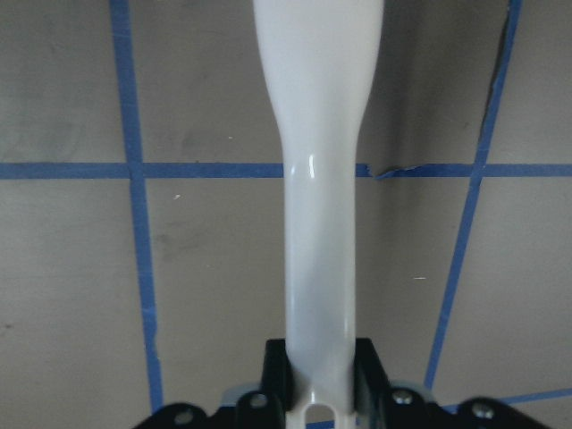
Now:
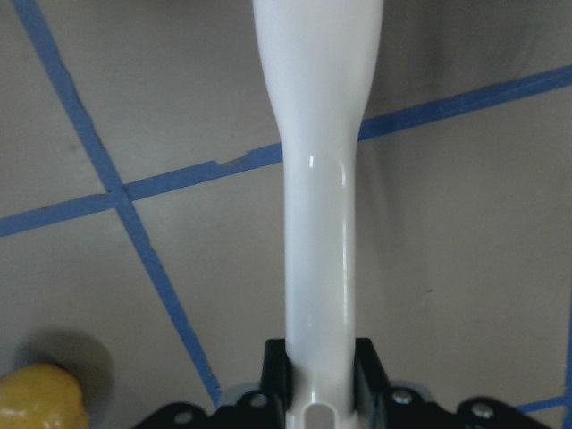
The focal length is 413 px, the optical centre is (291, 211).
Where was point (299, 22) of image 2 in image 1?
moved
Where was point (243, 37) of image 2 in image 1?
out of view
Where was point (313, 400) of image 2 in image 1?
moved
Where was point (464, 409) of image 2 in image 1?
on the gripper
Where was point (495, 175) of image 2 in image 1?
[95, 244]
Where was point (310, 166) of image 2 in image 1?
moved
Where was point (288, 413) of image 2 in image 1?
moved
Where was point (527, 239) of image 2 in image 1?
[132, 302]
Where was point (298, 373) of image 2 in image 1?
moved
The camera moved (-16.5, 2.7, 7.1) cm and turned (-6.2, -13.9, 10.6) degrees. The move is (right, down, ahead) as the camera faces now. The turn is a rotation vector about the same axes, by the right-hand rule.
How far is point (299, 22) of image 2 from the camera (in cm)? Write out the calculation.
Same point in image 1: it moved, so can't triangulate
Depth by eye ≈ 11.8 cm
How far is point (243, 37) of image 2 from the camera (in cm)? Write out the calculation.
Same point in image 1: out of view, so can't triangulate
Depth by eye ≈ 18.4 cm
